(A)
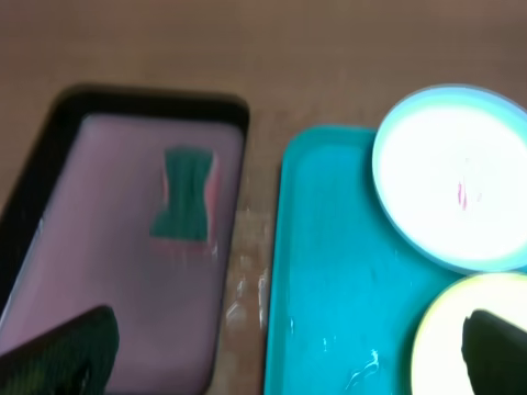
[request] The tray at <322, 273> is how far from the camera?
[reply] Its depth is about 12.1 inches.
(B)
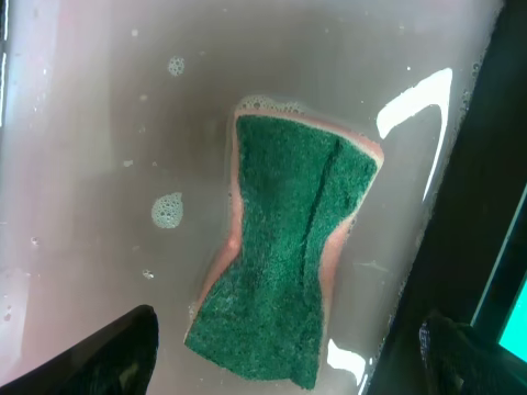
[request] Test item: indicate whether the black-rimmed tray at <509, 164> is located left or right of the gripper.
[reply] Should be right.
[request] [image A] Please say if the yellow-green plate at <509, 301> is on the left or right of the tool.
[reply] Confirmed: right.
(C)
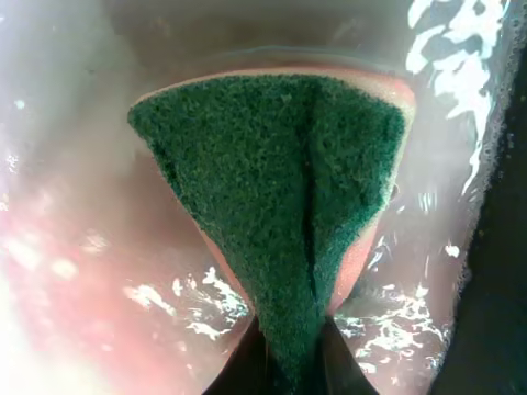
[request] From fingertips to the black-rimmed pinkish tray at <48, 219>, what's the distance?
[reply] Close to 2.7 inches.
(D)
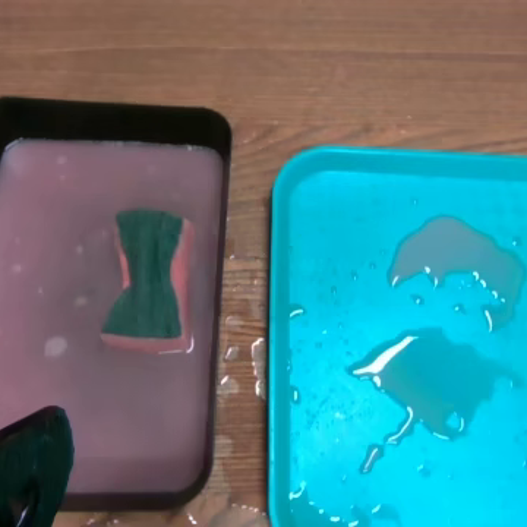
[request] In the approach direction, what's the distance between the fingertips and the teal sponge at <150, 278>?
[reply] 7.8 inches.
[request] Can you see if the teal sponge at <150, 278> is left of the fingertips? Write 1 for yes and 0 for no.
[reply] 1
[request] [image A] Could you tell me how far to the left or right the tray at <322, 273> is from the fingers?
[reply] 1.1 inches right, more or less.
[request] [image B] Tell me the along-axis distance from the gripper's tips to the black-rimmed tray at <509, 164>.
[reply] About 1.1 inches, forward only.
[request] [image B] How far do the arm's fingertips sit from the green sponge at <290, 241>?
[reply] It measures 1.7 inches.
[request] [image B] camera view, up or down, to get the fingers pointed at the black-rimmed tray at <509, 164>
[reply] Go up to aim at the black-rimmed tray at <509, 164>.
